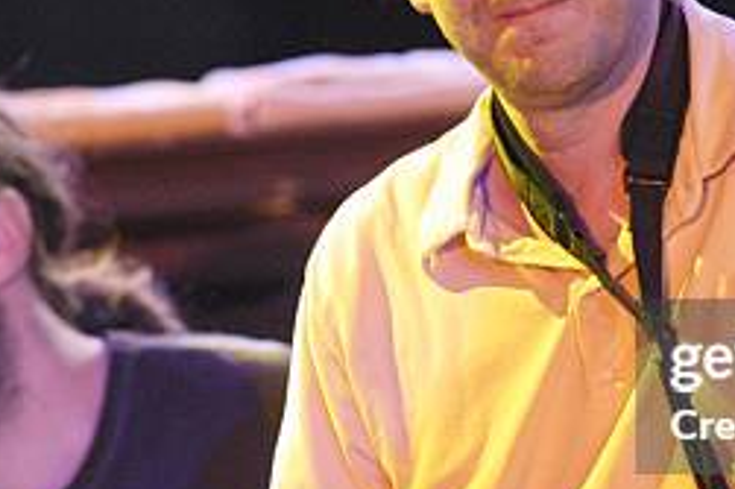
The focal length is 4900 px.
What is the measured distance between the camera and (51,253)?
27.1ft

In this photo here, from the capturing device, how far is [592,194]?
6.38 metres

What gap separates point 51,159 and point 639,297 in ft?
7.43

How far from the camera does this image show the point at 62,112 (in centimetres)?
832

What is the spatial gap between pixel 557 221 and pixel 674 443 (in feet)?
1.12

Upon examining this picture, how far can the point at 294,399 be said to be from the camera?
6.74m

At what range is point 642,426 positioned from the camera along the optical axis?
6.23 m

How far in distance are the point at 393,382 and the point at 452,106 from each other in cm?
120

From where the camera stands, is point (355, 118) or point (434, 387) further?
point (355, 118)

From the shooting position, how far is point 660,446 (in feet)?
20.4

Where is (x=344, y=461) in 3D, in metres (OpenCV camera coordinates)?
(-0.03, 0.29, 6.60)

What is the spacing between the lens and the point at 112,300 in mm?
8161

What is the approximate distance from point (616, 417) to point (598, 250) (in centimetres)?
22

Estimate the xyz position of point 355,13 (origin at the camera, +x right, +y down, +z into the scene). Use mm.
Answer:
(-20, -392, 8295)

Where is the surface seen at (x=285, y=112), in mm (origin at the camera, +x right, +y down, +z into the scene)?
(-133, -214, 7964)

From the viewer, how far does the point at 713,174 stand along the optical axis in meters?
6.19

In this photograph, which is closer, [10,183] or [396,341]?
[396,341]

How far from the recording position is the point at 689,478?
6157 millimetres

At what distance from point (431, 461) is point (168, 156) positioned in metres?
1.74

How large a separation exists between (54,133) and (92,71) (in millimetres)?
401
